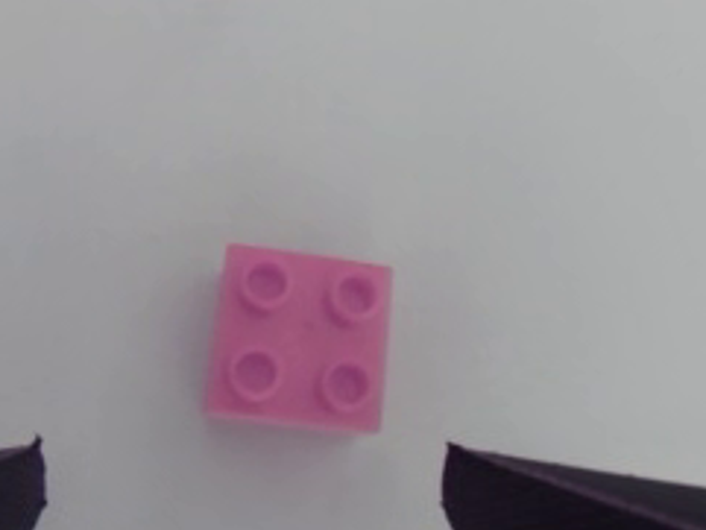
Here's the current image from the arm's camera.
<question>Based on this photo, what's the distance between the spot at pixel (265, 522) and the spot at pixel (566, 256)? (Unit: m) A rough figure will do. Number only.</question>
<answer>0.09</answer>
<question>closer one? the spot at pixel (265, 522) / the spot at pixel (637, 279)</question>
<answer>spot at pixel (265, 522)</answer>
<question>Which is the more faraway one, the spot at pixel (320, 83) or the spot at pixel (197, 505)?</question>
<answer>spot at pixel (320, 83)</answer>
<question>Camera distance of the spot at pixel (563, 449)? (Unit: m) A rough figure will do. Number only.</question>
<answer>0.14</answer>
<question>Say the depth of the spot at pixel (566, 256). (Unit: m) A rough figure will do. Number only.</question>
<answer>0.16</answer>
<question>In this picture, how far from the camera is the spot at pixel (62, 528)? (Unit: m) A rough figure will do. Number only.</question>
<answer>0.11</answer>
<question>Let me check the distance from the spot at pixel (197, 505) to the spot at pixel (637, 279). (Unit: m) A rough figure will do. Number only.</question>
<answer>0.12</answer>
